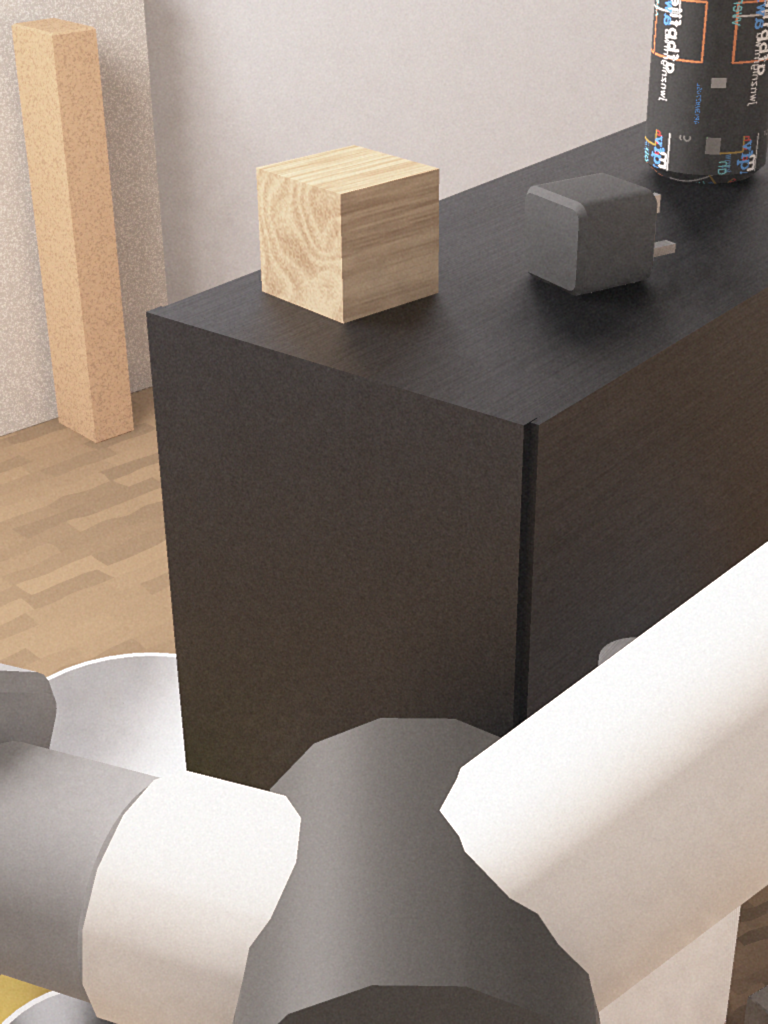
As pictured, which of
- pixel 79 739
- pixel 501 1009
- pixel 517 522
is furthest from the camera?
pixel 79 739

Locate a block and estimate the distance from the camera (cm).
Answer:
[349,231], 60.5 cm

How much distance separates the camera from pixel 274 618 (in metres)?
0.656

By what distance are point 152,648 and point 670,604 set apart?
166.2 cm

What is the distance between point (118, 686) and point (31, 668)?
127.7cm

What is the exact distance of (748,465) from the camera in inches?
27.38

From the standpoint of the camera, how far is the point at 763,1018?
0.771 m

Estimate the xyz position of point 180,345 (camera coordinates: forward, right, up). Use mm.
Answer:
(628, -84, 69)

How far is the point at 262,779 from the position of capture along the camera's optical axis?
0.707m

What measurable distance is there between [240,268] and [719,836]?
3.075m

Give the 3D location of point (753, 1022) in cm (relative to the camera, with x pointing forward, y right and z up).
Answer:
(77.9, 19.0, -26.2)

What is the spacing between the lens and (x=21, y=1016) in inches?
27.29

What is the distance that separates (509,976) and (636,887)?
3.8 centimetres

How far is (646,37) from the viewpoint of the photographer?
3.301 meters

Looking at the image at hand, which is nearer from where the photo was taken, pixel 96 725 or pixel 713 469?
pixel 713 469

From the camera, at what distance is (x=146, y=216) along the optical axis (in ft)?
9.759

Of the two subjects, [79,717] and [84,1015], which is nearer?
[84,1015]

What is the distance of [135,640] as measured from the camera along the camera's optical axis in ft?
7.466
